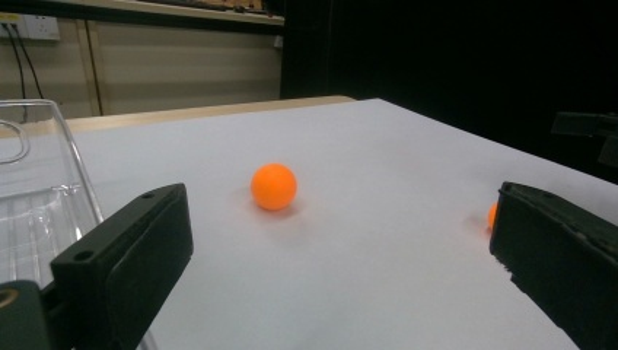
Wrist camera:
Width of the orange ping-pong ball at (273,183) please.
roughly 3.8 cm
